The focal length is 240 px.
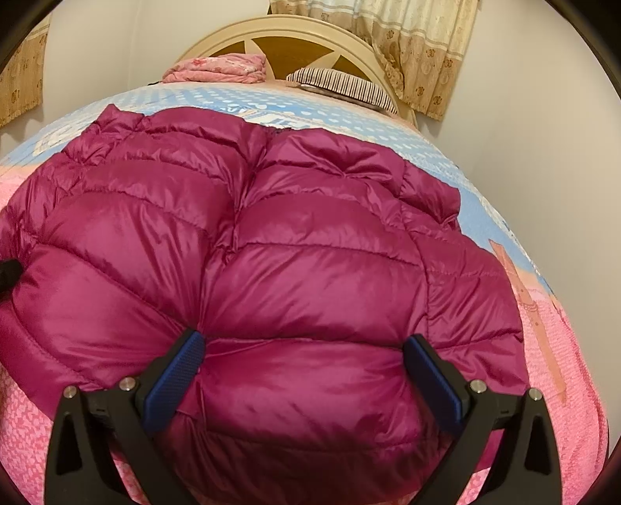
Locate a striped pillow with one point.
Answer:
(341, 87)

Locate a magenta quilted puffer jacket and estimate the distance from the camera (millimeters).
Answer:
(294, 250), 117 millimeters

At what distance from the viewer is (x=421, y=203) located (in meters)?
0.19

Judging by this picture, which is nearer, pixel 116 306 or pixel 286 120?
pixel 116 306

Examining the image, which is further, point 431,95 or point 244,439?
point 431,95

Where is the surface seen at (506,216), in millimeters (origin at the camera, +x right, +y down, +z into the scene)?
(1249, -249, 1145)

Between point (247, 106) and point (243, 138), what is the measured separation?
0.42 m

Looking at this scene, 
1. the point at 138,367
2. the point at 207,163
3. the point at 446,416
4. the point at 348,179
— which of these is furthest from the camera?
the point at 348,179

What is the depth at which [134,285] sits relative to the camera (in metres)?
0.09

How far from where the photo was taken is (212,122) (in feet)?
0.57

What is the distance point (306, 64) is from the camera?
122.9 cm

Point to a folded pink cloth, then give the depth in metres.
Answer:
[220, 69], 0.931 metres

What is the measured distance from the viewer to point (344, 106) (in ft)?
2.89

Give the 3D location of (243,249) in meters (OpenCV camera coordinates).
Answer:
(-0.034, -0.002, 0.118)

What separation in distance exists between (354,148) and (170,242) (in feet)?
0.52

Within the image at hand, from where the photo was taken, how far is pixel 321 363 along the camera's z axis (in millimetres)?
91

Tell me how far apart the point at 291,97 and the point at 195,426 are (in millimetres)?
945

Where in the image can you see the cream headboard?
(279, 42)

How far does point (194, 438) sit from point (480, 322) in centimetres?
15.9

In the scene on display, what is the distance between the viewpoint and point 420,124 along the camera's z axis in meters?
1.45

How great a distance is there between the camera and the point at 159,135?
0.16m
